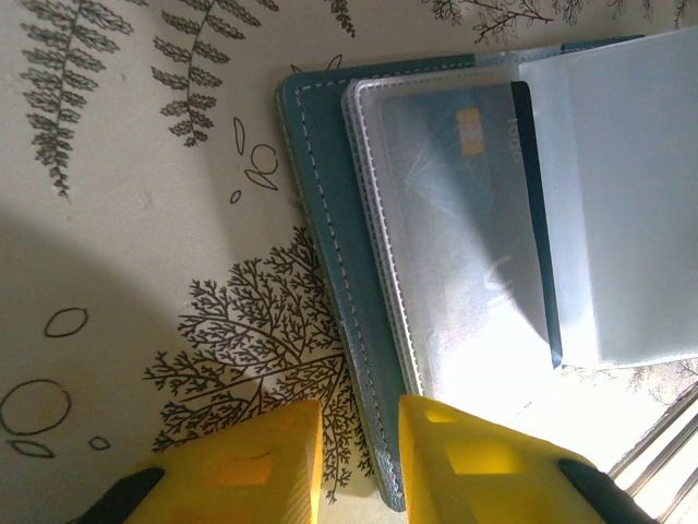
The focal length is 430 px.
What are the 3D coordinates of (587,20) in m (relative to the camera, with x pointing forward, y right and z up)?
(0.149, 0.083, 0.086)

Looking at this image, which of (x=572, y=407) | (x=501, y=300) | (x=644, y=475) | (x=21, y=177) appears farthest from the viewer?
(x=644, y=475)

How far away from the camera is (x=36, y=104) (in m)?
0.065

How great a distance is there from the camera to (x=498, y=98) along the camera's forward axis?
0.355 feet

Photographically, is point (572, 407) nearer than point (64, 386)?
No

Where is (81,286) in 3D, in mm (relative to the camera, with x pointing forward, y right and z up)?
(69, -45, -4)

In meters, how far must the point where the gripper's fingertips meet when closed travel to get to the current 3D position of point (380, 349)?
0.016

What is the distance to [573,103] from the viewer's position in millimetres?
121

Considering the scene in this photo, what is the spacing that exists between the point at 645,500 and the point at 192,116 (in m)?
0.246

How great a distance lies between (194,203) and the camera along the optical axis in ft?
0.258

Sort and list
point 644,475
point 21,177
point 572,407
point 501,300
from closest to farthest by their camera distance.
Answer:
1. point 21,177
2. point 501,300
3. point 572,407
4. point 644,475

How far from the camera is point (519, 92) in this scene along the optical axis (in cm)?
11.4

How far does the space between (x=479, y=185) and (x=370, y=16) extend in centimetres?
4.7

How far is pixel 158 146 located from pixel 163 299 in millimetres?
27

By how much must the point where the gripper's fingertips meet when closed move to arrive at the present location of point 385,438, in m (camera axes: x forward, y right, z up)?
(0.006, 0.006, -0.007)

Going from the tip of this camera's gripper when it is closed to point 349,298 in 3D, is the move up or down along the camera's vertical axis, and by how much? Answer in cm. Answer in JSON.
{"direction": "up", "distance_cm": 2.7}

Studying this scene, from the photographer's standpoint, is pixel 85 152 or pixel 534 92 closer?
pixel 85 152

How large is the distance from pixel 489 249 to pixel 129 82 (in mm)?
87

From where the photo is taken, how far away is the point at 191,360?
0.261ft

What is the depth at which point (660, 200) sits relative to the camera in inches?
4.81

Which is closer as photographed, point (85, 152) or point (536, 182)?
point (85, 152)

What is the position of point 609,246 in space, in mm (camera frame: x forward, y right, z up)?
(126, 76, 5)

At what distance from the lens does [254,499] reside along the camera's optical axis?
57 mm

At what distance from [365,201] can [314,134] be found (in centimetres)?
1.7

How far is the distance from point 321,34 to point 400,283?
0.057 metres

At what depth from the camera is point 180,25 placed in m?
0.076

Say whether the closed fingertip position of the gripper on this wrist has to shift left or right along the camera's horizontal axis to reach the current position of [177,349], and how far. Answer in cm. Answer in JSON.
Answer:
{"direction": "left", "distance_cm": 3.4}
